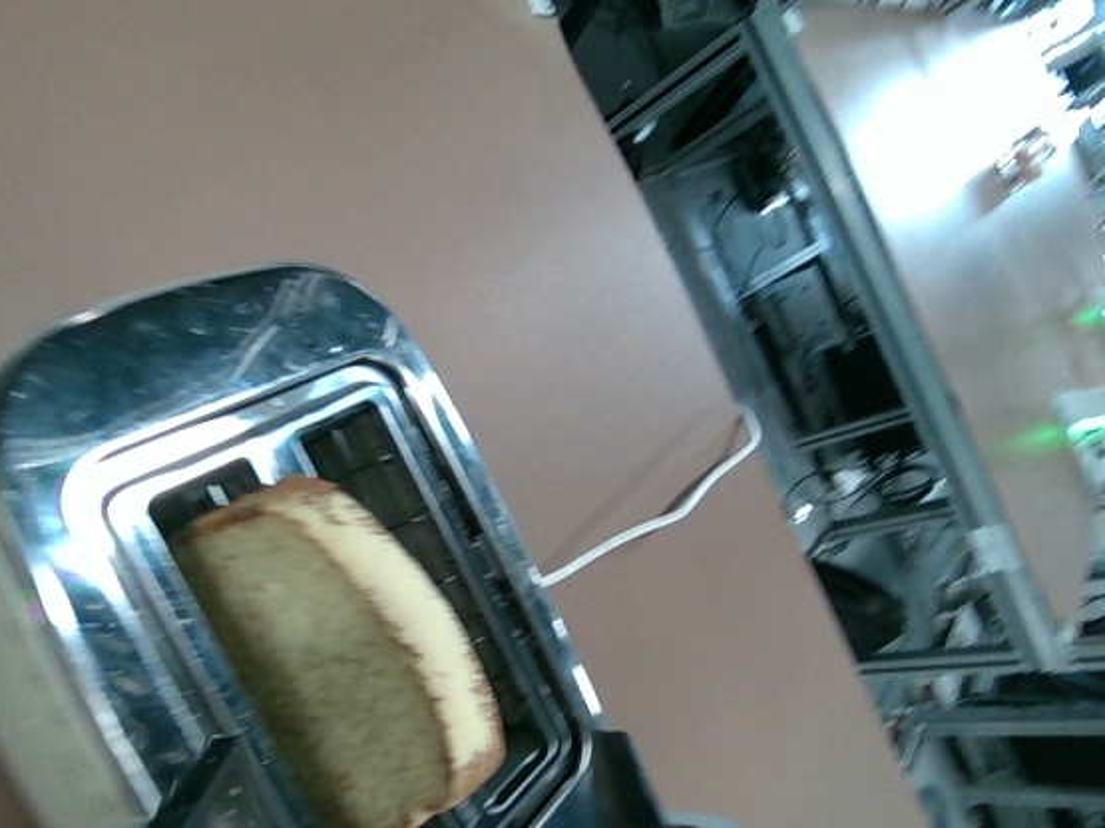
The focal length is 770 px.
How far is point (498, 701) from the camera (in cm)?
27.8
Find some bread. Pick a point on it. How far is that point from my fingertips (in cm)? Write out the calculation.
Where the fingertips would meet: at (421, 761), depth ~ 16.4 cm
Bread: at (343, 675), depth ~ 19.7 cm
Forward = object depth - fingertip depth = 19.7 - 16.4 = 3.3 cm
Right of the fingertips ~ -2.2 cm
Down from the fingertips ~ -1.0 cm
Total distance = sqrt(forward**2 + right**2 + down**2) = sqrt(3.3**2 + (-2.2)**2 + (-1.0)**2) = 4.1 cm
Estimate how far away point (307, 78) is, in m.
0.521
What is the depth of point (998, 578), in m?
1.268
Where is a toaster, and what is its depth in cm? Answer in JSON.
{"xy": [130, 399], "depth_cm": 20.8}
